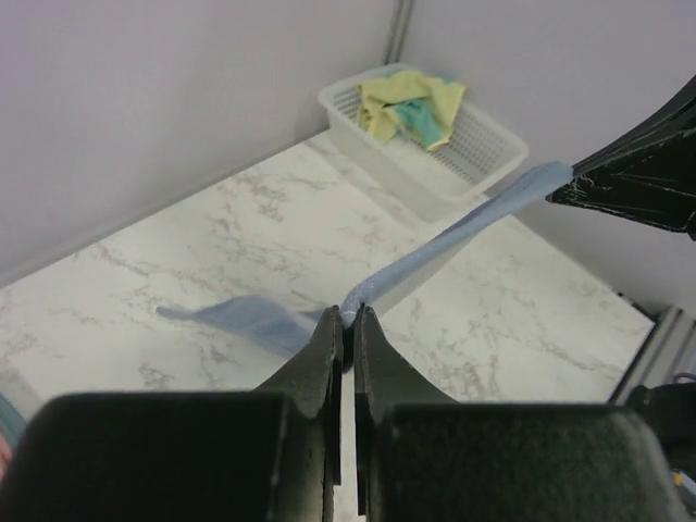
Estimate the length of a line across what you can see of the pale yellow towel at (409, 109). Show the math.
Real size ≈ 19.5 cm
Edge pixels: (361, 95), (454, 122)
Size in pixels = √((454 - 361)² + (122 - 95)²) = 97 px
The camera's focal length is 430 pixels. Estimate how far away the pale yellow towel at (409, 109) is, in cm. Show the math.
Distance = focal length × real size / size in pixels = 430 × 19.5 / 97 = 86.4 cm
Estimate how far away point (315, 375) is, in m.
0.088
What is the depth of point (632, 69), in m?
0.635
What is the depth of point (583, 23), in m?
0.649
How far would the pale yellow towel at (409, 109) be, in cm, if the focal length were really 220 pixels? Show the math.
Distance = focal length × real size / size in pixels = 220 × 19.5 / 97 = 44.2 cm
